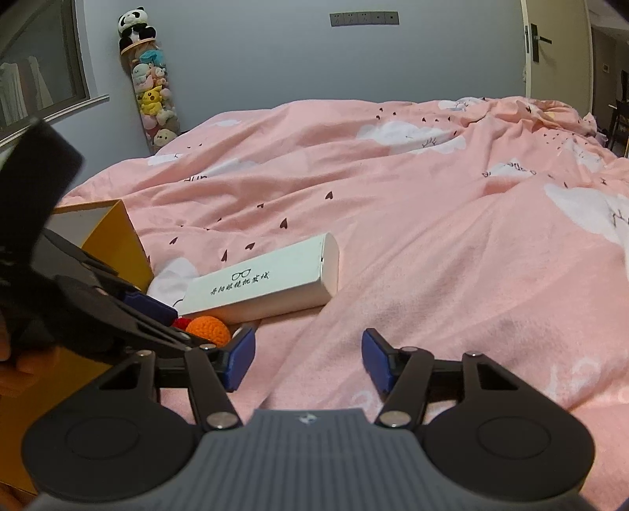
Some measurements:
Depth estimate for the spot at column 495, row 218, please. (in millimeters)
172
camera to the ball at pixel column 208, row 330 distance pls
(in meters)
0.229
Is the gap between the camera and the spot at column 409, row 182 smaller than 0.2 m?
no
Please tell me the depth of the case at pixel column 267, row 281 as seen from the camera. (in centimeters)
23.1
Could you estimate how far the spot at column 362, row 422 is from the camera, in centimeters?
5.4
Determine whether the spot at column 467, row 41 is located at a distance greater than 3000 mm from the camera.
no
